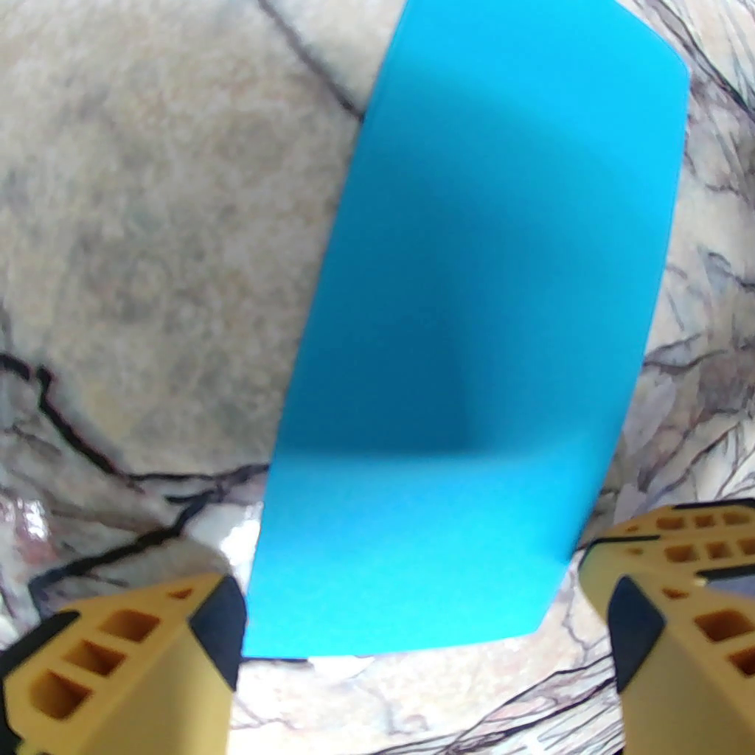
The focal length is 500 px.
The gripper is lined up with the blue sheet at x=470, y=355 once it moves 16 mm to the right and 35 mm up.
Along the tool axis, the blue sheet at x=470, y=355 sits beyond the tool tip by 35 mm.
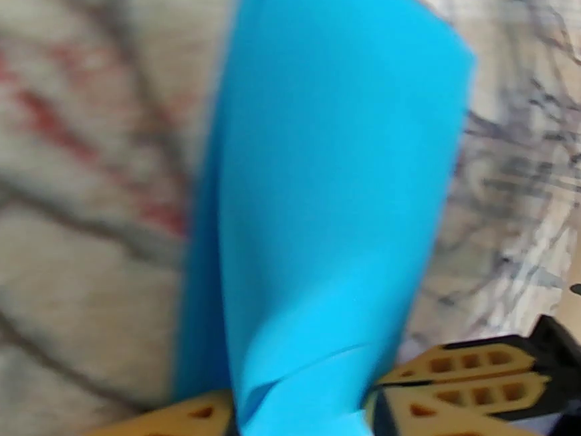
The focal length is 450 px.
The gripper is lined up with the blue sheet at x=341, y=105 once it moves 14 mm to the right and 53 mm up.
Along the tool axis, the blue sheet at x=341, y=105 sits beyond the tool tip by 38 mm.
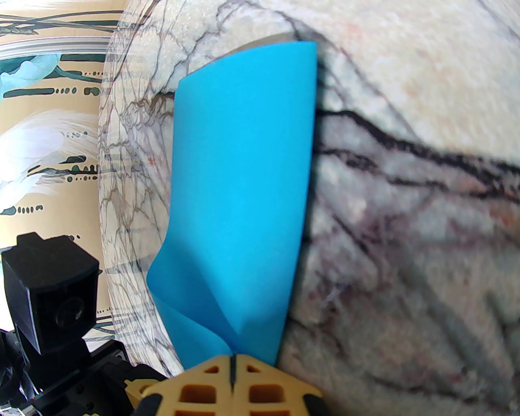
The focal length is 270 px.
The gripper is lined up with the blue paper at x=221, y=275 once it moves 8 mm to the left and 10 mm up.
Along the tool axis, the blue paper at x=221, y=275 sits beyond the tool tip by 29 mm.
